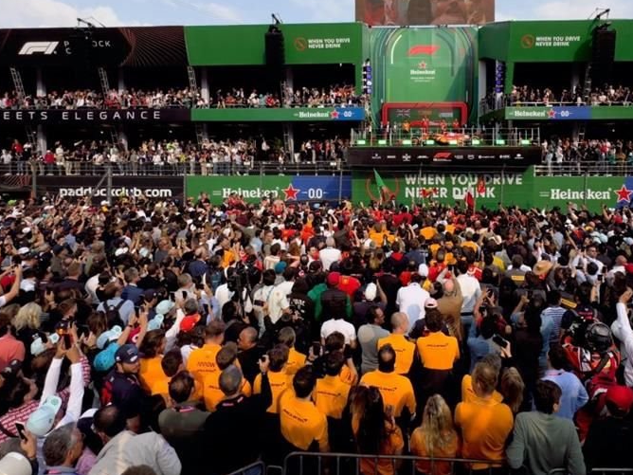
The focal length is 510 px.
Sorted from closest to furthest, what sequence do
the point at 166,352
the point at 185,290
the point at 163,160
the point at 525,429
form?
the point at 525,429 → the point at 166,352 → the point at 185,290 → the point at 163,160

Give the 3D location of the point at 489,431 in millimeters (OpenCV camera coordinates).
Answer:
(1419, 1586, 4093)

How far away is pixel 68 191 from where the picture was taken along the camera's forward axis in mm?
25895

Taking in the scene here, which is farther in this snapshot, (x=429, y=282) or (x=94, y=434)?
(x=429, y=282)

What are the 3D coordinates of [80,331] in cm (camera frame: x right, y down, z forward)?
(-288, 114, 661)

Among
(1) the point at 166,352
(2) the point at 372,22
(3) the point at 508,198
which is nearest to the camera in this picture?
(1) the point at 166,352

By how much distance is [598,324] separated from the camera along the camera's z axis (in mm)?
5017

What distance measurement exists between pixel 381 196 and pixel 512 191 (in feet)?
20.4

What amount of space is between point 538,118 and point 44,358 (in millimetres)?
27814

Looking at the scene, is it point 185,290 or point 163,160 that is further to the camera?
point 163,160

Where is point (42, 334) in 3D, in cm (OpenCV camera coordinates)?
(-311, 110, 619)

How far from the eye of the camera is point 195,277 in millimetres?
8991

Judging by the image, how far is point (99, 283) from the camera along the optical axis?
8.25 metres

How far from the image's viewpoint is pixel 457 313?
6.84m

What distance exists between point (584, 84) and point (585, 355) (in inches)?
1147

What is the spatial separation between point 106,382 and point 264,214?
10288mm

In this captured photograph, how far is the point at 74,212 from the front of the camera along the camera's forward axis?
16525 mm

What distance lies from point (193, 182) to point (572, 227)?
705 inches

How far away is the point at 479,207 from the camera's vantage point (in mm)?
23438

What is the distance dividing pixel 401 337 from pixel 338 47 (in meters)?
27.4

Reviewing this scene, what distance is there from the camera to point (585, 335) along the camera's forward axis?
5159 mm

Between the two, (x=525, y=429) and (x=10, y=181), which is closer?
(x=525, y=429)

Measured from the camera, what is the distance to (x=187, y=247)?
11.7m
